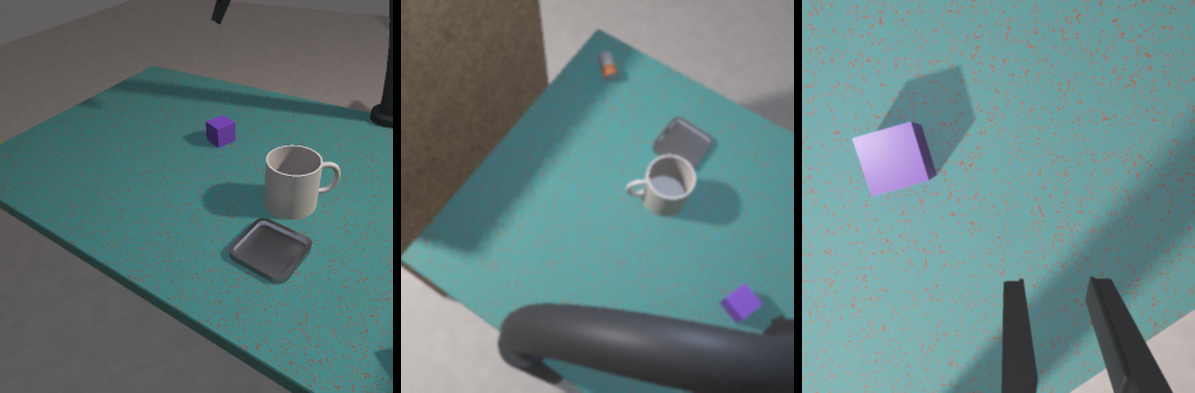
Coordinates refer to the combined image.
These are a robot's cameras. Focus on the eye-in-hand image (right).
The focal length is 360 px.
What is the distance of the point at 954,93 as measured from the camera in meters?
0.32

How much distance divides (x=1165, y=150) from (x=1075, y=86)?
0.10 m

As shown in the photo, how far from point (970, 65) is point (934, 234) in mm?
155

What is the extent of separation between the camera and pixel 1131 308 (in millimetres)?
351

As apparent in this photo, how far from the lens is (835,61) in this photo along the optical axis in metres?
0.31

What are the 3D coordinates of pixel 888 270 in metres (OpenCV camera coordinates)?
(-0.104, 0.070, 0.337)

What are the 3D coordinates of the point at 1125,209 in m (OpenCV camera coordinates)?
(0.117, 0.012, 0.336)

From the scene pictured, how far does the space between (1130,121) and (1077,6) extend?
108 mm

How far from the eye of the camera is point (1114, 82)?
319 millimetres

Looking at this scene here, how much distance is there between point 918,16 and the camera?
30.5cm

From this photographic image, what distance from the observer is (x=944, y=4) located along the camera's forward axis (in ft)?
1.00

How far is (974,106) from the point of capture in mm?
318

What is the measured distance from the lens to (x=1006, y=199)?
0.33 m

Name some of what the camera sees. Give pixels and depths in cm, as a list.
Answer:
- cube (894, 158): 27.6 cm

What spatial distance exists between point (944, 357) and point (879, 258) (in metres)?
0.12
